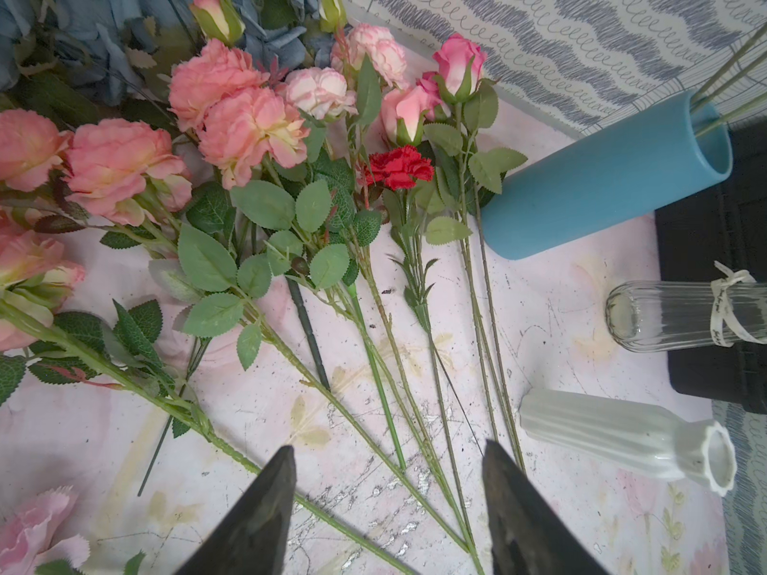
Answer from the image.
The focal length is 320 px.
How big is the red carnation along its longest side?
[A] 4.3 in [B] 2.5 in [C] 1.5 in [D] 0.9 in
B
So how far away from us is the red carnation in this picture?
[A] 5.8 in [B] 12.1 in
B
